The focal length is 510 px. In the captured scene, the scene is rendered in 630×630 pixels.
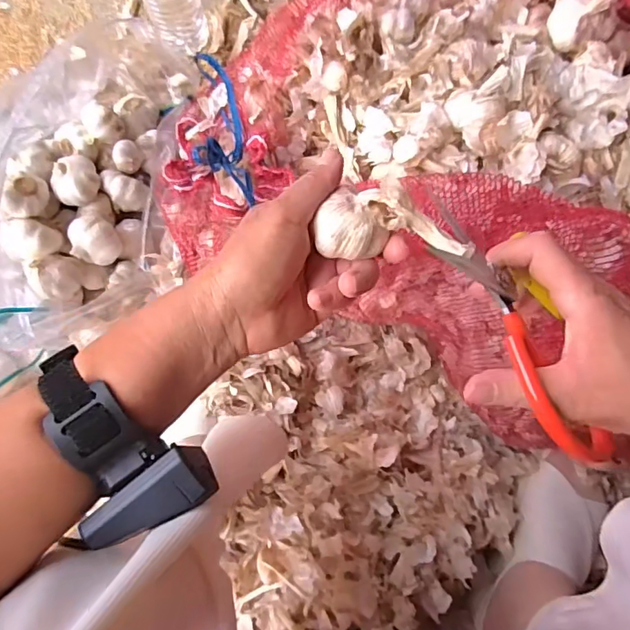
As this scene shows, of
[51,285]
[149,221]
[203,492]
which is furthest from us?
[149,221]

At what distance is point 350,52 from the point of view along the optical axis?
49.0 centimetres

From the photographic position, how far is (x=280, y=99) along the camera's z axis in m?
0.54

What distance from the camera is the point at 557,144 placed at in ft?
1.57

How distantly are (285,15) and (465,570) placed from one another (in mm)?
587

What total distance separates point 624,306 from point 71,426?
0.975 ft

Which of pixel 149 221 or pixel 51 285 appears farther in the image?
pixel 149 221

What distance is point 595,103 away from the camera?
1.583 feet

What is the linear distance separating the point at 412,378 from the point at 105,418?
15.63 inches

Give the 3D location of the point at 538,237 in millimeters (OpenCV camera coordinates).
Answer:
(126, -44, 291)

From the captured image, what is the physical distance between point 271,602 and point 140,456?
30.6cm

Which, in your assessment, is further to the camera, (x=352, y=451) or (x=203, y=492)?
(x=352, y=451)

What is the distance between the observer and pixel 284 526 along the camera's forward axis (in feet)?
1.60

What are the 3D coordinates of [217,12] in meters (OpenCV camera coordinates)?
(-0.121, -0.370, 0.615)

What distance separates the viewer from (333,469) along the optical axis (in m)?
0.49

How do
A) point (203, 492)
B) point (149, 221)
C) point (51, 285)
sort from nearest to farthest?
point (203, 492) → point (51, 285) → point (149, 221)

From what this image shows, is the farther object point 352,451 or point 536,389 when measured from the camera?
point 352,451

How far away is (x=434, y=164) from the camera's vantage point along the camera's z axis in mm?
499

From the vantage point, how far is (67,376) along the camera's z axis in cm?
25.8

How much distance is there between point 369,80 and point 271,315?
33.6 centimetres

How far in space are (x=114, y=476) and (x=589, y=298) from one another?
0.27 metres

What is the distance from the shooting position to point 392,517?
1.567ft

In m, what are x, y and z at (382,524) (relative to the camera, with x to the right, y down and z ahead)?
(0.063, 0.199, 0.481)
